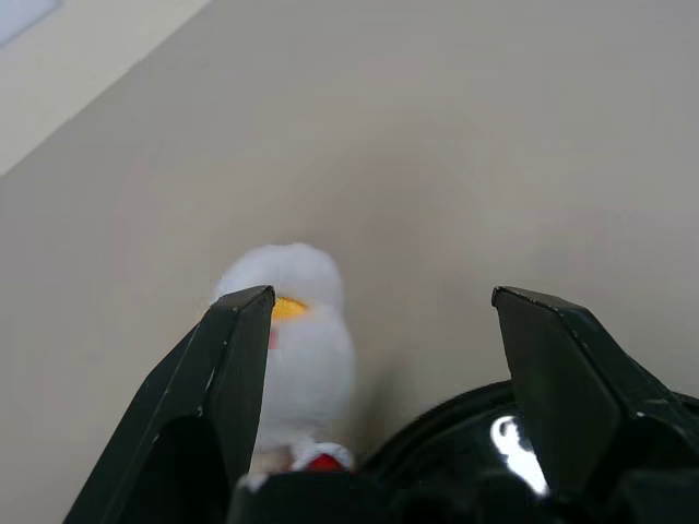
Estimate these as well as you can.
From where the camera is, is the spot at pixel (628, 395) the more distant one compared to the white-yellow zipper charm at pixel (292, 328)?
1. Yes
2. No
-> 2
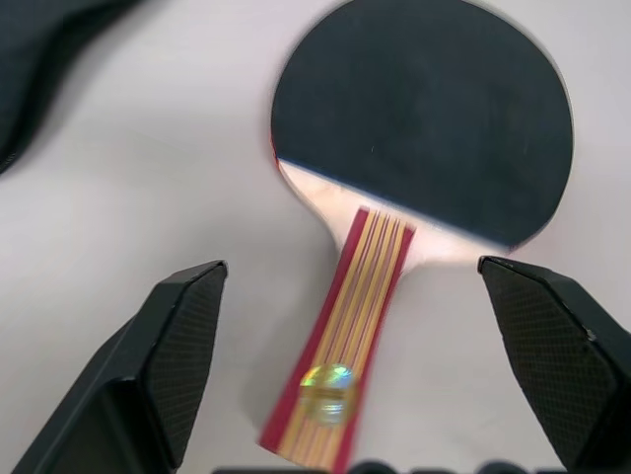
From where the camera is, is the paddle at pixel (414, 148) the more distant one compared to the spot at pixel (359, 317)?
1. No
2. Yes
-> 2
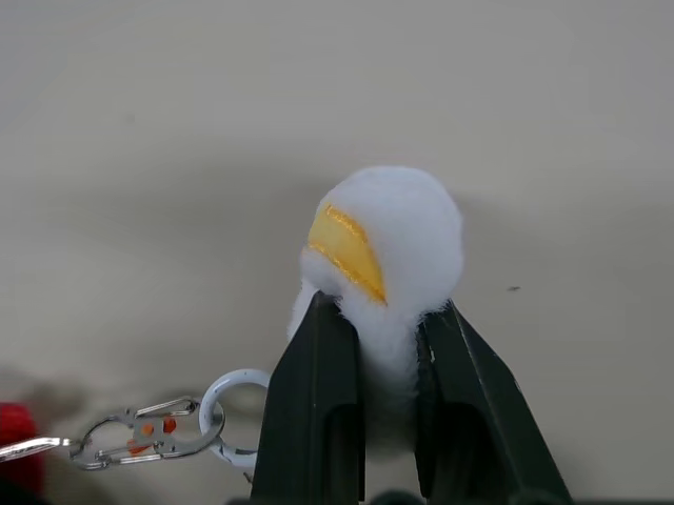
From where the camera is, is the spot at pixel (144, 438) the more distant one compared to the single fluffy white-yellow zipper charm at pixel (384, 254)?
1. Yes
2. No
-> 1
